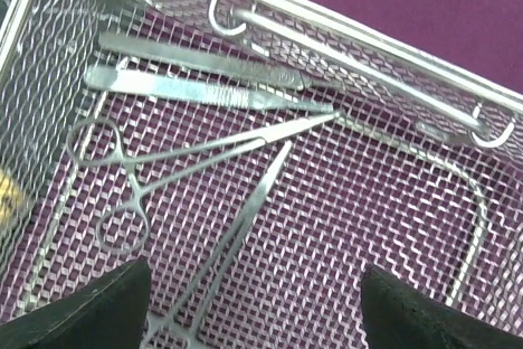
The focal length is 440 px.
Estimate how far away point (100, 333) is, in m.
0.106
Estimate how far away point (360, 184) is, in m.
0.228
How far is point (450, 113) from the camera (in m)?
0.165
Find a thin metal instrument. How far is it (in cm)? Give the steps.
Location: (101, 77)
Edges: (84, 75), (331, 110)
Size in the image = √((331 − 84)² + (110 − 75)²) = 249 px
Actual size ≈ 12.6 cm
Distance from the camera = focal length × actual size / size in the image = 440 × 12.6 / 249 = 22.3 cm
